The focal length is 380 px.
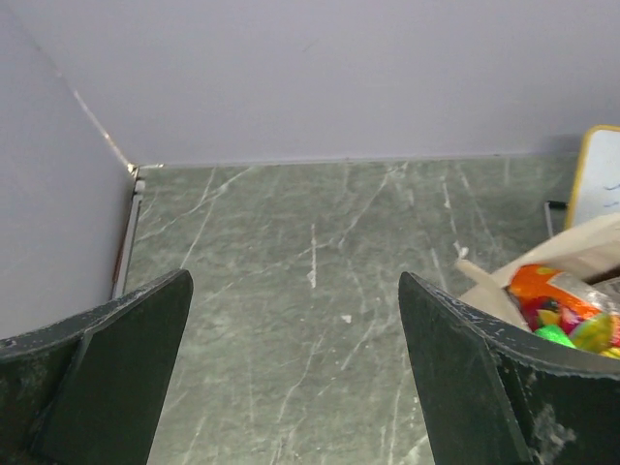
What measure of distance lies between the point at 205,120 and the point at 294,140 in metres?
0.144

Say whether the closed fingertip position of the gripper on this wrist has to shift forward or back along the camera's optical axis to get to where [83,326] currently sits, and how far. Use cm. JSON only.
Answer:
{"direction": "back", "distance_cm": 6.0}

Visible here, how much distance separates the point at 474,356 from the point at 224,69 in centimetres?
50.0

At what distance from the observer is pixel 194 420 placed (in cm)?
47.7

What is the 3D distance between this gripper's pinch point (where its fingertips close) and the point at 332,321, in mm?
398

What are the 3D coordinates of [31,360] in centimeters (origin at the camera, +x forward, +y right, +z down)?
(6.5, -4.8, 2.2)

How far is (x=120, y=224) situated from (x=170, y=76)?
26.3 centimetres

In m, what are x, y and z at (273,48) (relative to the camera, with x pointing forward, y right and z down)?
(0.470, -0.044, -0.232)

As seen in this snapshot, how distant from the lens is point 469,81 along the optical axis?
52.8 centimetres

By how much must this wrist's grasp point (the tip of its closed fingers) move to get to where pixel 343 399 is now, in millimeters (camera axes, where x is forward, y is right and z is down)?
(337, 43, 193)

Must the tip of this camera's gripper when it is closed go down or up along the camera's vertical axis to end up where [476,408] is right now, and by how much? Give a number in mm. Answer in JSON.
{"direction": "down", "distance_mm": 18}

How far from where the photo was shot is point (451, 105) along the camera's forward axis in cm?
56.5

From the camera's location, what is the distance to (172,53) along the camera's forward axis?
0.469m

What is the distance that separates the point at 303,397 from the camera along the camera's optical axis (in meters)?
0.488

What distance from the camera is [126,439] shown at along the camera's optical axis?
3.86 inches

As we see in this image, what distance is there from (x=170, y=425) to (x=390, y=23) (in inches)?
22.12

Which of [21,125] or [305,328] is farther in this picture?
[305,328]

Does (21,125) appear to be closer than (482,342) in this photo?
No

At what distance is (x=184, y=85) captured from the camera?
0.514 meters

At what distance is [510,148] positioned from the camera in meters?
0.659

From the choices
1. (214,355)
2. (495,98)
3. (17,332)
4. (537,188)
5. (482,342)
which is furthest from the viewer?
(537,188)

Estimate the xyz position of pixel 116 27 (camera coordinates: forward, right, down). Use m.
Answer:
(0.435, -0.223, -0.241)

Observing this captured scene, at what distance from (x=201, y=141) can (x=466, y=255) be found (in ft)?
1.492

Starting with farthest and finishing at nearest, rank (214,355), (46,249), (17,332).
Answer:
1. (214,355)
2. (46,249)
3. (17,332)

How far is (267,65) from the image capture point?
0.491m

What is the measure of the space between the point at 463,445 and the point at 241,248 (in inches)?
20.32

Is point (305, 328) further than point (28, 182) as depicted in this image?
Yes
